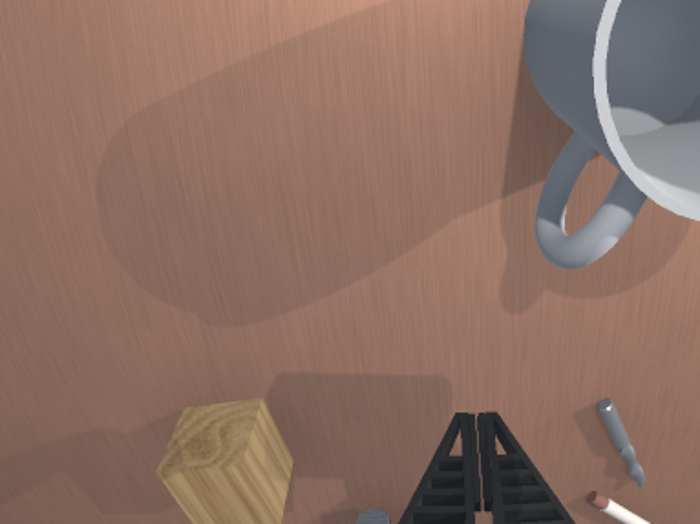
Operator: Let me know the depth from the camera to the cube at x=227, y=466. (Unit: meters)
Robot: Roughly 0.227 meters.
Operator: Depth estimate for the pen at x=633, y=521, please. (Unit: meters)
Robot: It's roughly 0.281 meters from the lens.
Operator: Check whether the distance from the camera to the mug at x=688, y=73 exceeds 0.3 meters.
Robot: no
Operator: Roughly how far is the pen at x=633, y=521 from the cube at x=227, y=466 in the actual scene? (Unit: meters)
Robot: approx 0.239 meters
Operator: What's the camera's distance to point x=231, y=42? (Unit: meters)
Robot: Close to 0.192 meters.
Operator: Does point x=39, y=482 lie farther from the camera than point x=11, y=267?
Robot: yes
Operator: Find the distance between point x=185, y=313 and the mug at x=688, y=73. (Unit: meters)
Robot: roughly 0.233 meters
